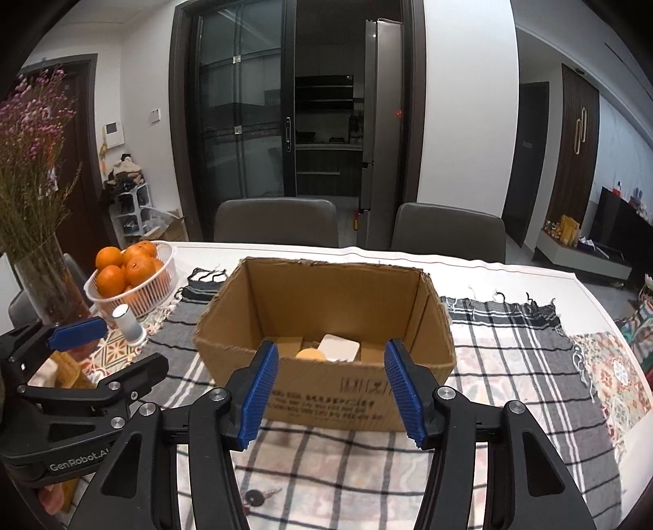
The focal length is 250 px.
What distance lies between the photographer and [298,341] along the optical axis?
14.73 inches

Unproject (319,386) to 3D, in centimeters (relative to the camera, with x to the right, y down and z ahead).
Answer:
(-1.0, 9.3, 20.8)

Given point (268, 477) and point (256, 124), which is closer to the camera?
point (268, 477)

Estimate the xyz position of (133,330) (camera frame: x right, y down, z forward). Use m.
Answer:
(-0.358, 0.090, 0.347)

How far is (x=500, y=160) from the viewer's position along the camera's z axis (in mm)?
1099

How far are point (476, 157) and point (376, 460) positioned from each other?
1.489 metres

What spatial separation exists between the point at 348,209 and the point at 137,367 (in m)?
2.982

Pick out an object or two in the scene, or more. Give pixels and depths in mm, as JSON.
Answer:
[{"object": "white block", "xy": [339, 347], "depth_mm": 347}]

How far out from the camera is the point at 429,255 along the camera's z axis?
0.629 metres

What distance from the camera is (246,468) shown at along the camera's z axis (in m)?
0.222

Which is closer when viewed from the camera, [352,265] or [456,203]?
[352,265]

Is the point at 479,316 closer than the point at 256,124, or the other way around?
the point at 479,316

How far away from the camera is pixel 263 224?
2.239ft

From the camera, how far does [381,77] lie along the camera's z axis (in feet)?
3.717

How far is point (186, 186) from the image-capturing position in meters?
1.466

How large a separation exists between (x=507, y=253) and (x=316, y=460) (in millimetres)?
2806

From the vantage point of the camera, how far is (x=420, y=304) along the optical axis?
30.0 centimetres

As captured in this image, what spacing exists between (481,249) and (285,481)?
738 millimetres
